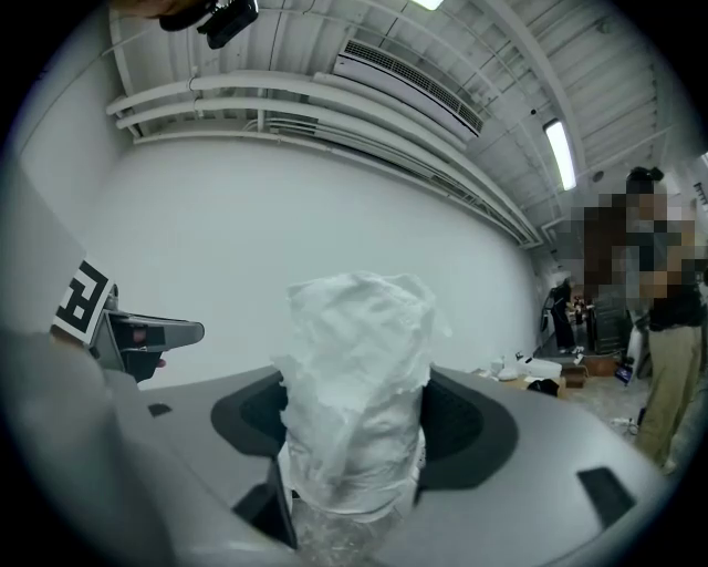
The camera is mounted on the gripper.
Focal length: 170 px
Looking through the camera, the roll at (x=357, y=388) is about 2.8 inches away.
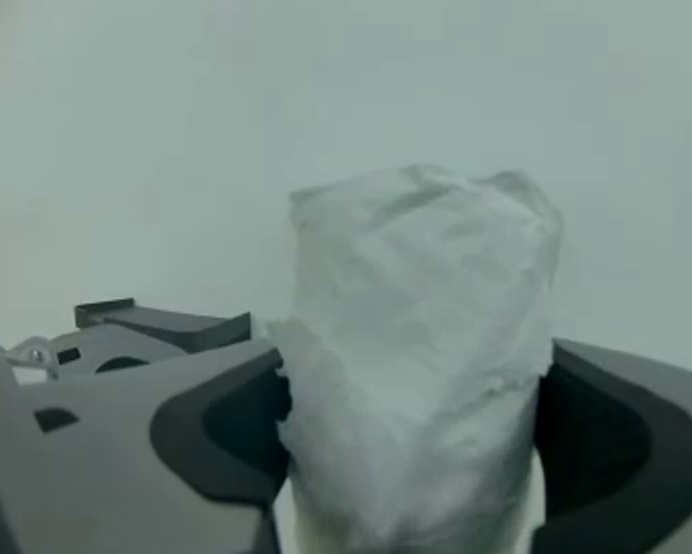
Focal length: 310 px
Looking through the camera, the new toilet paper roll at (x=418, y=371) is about 3.1 inches away.
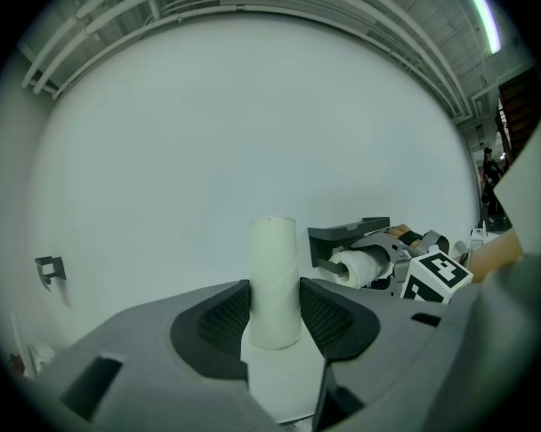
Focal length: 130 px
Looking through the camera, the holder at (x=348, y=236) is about 8.5 inches away.
